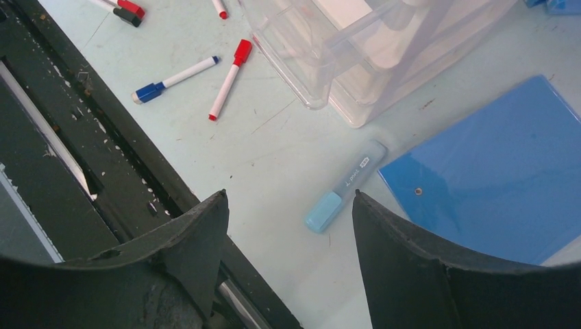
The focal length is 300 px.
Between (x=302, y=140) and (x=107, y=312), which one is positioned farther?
(x=302, y=140)

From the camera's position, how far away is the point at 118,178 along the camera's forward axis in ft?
1.103

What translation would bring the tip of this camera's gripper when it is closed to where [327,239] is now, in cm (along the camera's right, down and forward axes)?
(3.9, 6.3, 16.5)

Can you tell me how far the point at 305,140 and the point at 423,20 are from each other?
0.187 m

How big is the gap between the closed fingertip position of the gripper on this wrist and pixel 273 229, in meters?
0.179

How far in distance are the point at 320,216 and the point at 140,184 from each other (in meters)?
0.208

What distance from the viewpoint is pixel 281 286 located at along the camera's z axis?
0.308 metres

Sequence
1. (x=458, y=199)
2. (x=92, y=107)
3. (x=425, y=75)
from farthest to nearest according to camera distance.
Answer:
(x=92, y=107)
(x=425, y=75)
(x=458, y=199)

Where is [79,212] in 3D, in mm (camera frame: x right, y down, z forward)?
(-240, 53, 328)

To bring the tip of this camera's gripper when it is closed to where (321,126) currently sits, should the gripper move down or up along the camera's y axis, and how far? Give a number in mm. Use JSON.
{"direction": "up", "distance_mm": 60}

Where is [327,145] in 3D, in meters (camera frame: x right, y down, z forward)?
(0.039, -0.021, 0.334)

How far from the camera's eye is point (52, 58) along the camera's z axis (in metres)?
0.374

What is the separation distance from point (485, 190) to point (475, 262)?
0.284m

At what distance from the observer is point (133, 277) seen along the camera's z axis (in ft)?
0.196

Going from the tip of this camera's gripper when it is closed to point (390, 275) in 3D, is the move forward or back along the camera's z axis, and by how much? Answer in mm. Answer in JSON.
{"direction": "back", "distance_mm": 57}

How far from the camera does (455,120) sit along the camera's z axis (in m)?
0.332

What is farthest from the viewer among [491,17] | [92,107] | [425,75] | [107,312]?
[92,107]

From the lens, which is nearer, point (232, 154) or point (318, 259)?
point (318, 259)

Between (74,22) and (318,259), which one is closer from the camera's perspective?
(318,259)

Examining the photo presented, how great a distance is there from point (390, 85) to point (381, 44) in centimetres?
5.5

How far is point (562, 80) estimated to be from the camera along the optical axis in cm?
33.5

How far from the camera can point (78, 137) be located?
0.349 metres

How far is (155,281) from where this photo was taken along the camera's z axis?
69 mm

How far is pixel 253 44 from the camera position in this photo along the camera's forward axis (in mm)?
361

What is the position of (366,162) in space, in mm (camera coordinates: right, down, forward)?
(78, -3, 317)

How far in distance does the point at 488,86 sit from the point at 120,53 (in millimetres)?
448

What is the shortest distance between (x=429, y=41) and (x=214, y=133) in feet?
0.777
